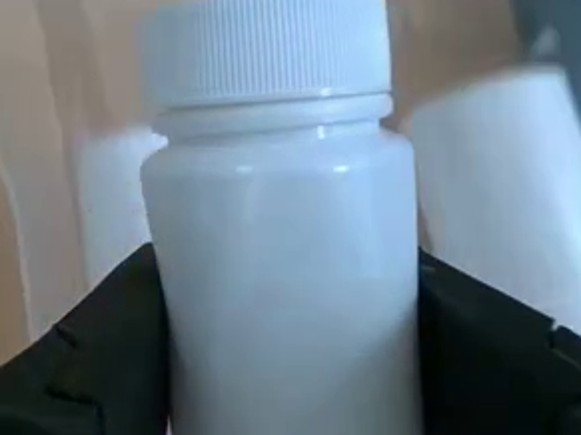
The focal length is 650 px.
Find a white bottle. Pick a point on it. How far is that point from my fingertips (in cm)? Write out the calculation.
Where the fingertips would meet: at (296, 271), depth ≈ 10.9 cm
White bottle: at (276, 180), depth ≈ 7.6 cm
Ahead = object depth − fingertip depth = 7.6 − 10.9 = -3.3 cm
Right of the fingertips ≈ -0.6 cm
Down from the fingertips ≈ -1.6 cm
Total distance = √(ahead² + right² + down²) = √((-3.3)² + (-0.6)² + (-1.6)²) = 3.7 cm
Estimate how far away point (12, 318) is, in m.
0.19
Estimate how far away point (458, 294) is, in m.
0.08
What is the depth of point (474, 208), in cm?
14.0
